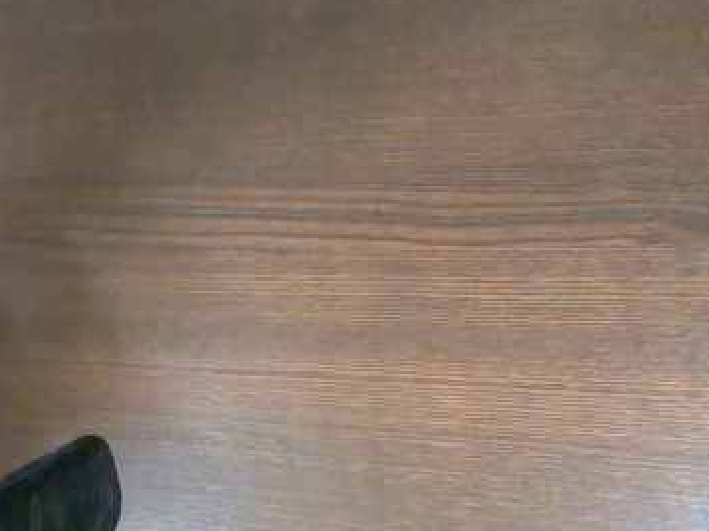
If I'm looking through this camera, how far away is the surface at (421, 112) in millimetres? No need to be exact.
approximately 355 mm

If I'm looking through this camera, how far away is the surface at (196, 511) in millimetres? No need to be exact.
approximately 387 mm

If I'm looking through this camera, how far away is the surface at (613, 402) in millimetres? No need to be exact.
approximately 312 mm

